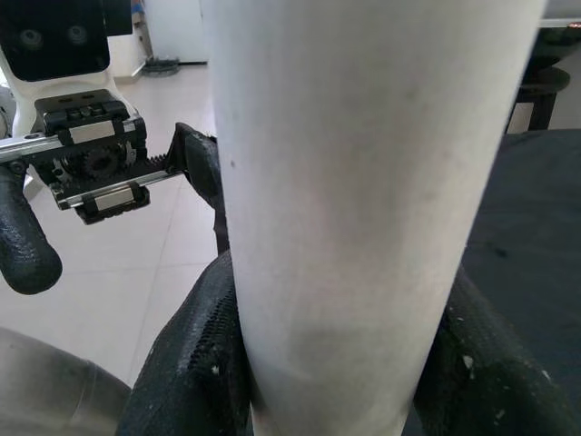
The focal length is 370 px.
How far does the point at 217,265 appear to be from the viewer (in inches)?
3.03

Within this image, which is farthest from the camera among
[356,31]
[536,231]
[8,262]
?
[536,231]

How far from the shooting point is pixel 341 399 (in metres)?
0.06

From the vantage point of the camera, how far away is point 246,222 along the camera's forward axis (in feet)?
0.18

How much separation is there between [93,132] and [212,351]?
155 millimetres

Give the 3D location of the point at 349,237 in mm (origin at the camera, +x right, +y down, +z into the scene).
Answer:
(8, 3, 50)

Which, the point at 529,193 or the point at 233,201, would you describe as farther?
the point at 529,193

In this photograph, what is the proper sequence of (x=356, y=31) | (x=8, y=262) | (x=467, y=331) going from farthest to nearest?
1. (x=8, y=262)
2. (x=467, y=331)
3. (x=356, y=31)

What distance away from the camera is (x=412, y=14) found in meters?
0.04

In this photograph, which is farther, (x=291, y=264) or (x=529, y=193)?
(x=529, y=193)

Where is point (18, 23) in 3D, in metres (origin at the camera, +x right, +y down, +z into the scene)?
(-0.117, -0.082, 0.158)

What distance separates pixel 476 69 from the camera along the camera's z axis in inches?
1.75

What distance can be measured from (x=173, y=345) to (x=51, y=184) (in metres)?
0.16

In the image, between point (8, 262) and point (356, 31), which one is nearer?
point (356, 31)

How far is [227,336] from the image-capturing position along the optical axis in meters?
0.06

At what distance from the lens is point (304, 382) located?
0.200ft

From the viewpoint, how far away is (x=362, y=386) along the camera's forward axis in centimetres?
6.1

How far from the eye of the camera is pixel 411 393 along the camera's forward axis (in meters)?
0.07

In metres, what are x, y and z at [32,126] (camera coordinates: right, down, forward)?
(-0.128, -0.043, 0.181)

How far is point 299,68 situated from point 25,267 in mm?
120

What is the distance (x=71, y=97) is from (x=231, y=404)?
0.591 feet

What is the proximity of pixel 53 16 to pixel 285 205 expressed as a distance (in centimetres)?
17.4
